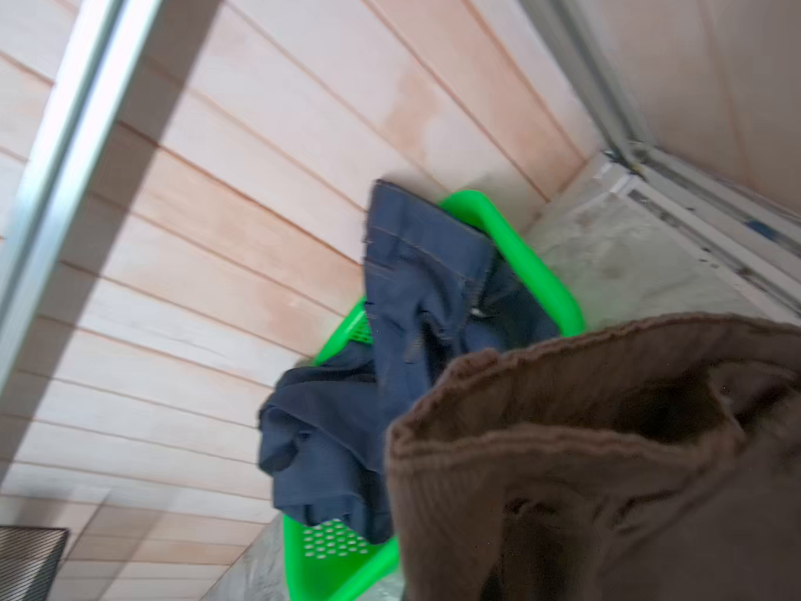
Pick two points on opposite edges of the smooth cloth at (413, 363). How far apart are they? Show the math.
Real size ≈ 30.4 cm
Opposite edges: (335, 518), (480, 232)
Size in the image = sqrt((480 - 335)^2 + (518 - 232)^2) = 321 px
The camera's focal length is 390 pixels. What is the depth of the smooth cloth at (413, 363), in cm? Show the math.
Distance = focal length * real size / size in the image = 390 * 30.4 / 321 = 36.9 cm
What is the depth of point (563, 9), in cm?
31.8
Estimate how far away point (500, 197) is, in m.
0.446
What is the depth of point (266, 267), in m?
0.416
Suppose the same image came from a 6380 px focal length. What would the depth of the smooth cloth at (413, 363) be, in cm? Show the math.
Distance = focal length * real size / size in the image = 6380 * 30.4 / 321 = 604.2 cm
